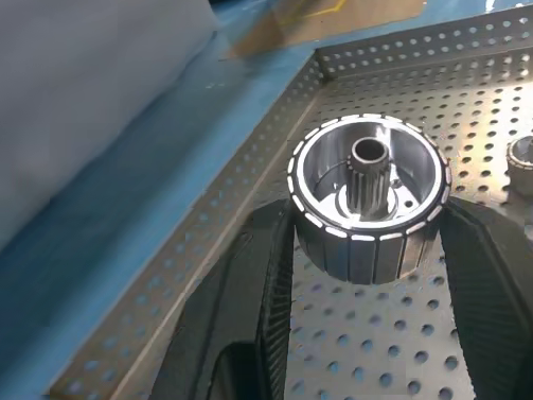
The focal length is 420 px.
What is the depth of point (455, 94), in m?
0.364
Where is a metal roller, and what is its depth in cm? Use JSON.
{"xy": [369, 178], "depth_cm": 9.5}
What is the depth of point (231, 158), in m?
0.353
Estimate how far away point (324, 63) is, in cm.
47.7
